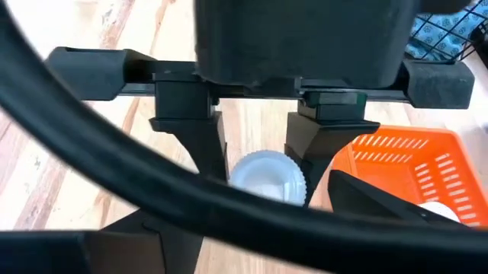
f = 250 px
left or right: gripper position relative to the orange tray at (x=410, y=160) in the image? left
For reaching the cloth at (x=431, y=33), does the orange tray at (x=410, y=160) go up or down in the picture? up
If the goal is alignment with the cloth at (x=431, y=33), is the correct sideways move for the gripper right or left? right
